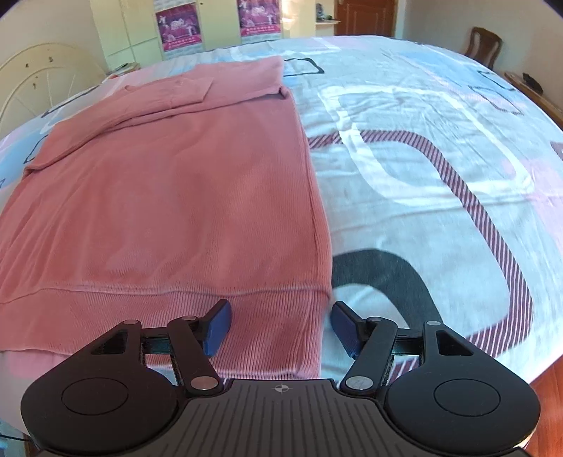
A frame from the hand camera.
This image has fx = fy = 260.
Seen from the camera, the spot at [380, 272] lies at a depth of 16.6 cm.
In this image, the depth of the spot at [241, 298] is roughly 15.6 cm.
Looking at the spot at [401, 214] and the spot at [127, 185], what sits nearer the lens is the spot at [401, 214].
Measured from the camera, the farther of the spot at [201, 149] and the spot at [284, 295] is the spot at [201, 149].
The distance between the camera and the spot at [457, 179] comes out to 22.4 cm.
